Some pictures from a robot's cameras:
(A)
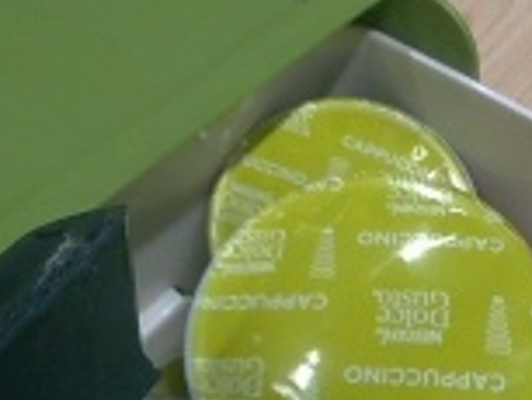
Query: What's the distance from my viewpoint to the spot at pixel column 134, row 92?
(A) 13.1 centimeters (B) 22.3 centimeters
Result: A
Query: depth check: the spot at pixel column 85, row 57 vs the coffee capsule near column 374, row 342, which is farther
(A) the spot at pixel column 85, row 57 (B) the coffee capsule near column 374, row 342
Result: A
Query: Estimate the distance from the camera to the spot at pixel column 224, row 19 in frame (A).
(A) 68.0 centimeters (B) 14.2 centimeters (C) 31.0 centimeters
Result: B
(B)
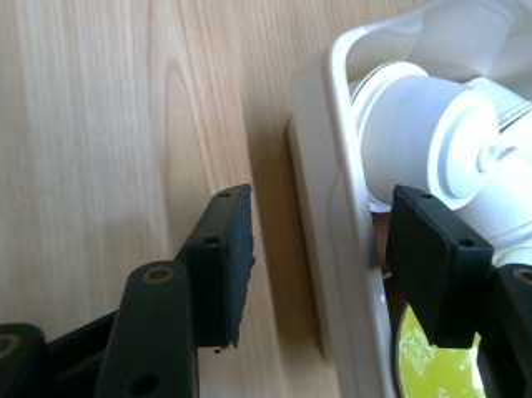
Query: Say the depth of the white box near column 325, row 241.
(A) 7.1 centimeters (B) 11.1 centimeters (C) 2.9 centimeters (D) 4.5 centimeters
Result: B
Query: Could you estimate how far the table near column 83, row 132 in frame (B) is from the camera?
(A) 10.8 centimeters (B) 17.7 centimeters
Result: A
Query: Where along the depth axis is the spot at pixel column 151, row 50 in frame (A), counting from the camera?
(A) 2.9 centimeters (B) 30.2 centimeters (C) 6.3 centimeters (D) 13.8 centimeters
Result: D
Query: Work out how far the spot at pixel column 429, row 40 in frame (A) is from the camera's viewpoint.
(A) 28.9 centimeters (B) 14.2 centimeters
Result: B
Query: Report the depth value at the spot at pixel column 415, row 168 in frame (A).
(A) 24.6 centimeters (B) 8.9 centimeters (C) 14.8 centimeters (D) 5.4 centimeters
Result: C
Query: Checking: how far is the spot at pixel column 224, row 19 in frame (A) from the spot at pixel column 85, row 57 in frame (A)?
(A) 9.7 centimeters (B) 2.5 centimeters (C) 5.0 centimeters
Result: B
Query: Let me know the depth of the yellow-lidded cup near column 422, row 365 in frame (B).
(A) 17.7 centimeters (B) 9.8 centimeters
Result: B
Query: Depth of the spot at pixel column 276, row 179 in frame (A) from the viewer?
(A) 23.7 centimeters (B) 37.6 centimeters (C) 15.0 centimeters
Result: C
